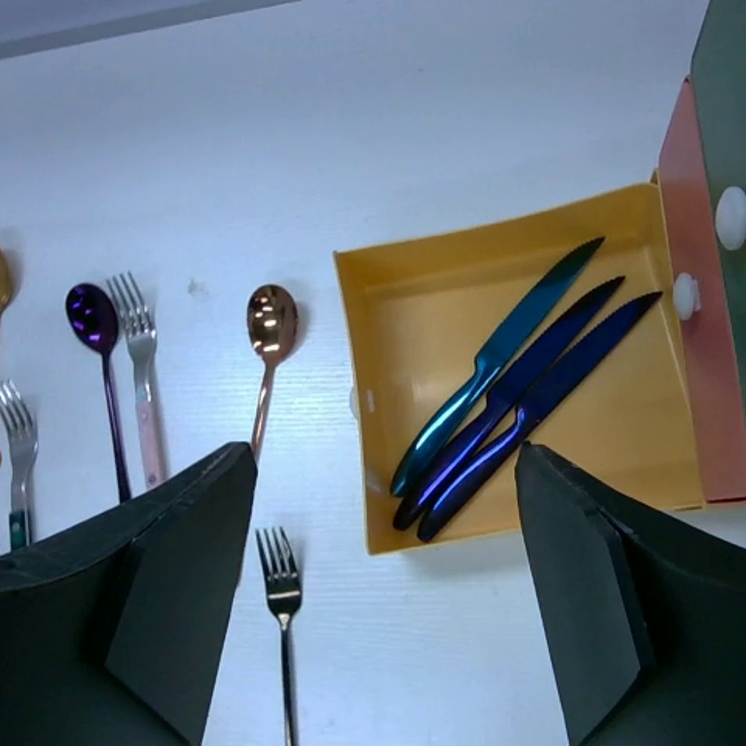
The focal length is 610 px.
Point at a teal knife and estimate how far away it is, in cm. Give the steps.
Location: (540, 299)
Opposite edges: (392, 488), (582, 244)
Apparent span = sqrt((582 - 392)**2 + (488 - 244)**2) = 309 px
Physical span ~ 20.2 cm
Distance = focal length * physical span / apparent span = 610 * 20.2 / 309 = 39.9 cm
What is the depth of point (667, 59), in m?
0.43
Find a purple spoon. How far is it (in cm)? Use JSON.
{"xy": [92, 314], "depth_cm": 45.8}
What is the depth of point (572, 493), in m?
0.10
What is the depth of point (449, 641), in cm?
36.8
